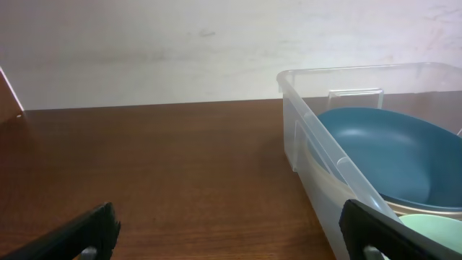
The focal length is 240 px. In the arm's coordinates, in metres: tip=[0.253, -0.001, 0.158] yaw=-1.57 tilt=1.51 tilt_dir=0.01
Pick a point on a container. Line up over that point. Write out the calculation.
Container: at (414, 89)
Where the gripper would land: below the picture
Offset right in the picture ≈ 0.308 m
Offset up in the picture ≈ 0.314 m
Picture right, in the arm's axes = (cos(yaw), sin(yaw)) = (cos(-1.57), sin(-1.57)) = (0.001, -1.000)
Picture up, in the arm's axes = (-sin(yaw), cos(yaw)) = (1.000, 0.001)
Move = offset right * picture right + offset up * picture up = 0.308 * (0.001, -1.000) + 0.314 * (1.000, 0.001) = (0.314, -0.308) m
Target = tip + move = (0.253, -0.001) + (0.314, -0.308) = (0.567, -0.309) m
Length of the move = sqrt(0.314^2 + (-0.308)^2) = 0.440 m
Lined up to begin with (within 0.02 m)? 0.440 >= 0.02, so no
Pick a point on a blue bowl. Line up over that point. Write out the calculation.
Blue bowl: at (405, 152)
Where the gripper would land: below the picture
Offset right in the picture ≈ 0.255 m
Offset up in the picture ≈ 0.222 m
Picture right, in the arm's axes = (cos(yaw), sin(yaw)) = (cos(-1.57), sin(-1.57)) = (0.001, -1.000)
Picture up, in the arm's axes = (-sin(yaw), cos(yaw)) = (1.000, 0.001)
Move = offset right * picture right + offset up * picture up = 0.255 * (0.001, -1.000) + 0.222 * (1.000, 0.001) = (0.222, -0.255) m
Target = tip + move = (0.253, -0.001) + (0.222, -0.255) = (0.475, -0.256) m
Length of the move = sqrt(0.222^2 + (-0.255)^2) = 0.338 m
Lined up to begin with (within 0.02 m)? 0.338 >= 0.02, so no
